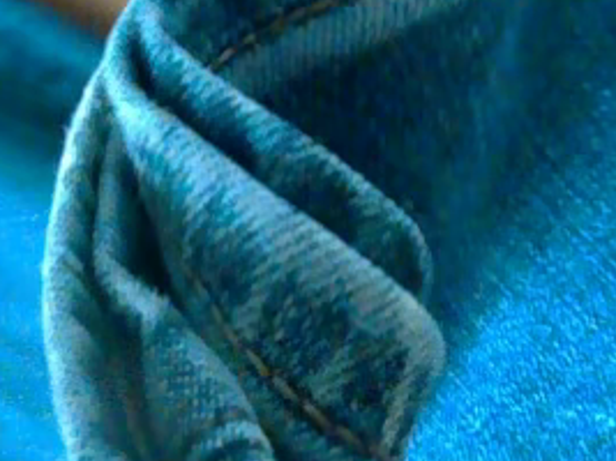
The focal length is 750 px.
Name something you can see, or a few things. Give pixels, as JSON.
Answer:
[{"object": "hem", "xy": [301, 63]}]

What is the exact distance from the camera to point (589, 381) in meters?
0.21

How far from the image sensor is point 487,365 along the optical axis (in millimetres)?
217

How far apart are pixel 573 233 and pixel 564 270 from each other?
1.0cm

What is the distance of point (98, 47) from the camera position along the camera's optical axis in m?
0.24

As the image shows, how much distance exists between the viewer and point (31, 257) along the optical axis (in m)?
0.27

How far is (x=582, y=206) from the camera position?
0.663 ft

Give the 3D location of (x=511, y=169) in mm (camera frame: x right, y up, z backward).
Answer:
(55, 17, -206)

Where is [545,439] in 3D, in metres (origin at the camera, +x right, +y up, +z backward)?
(0.066, -0.058, -0.214)

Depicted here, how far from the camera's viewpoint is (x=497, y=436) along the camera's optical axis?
0.718 ft

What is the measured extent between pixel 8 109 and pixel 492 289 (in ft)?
0.57

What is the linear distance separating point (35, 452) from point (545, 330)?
20.2cm

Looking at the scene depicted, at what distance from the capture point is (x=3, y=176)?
26.6 centimetres

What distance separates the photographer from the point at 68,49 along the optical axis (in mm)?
243
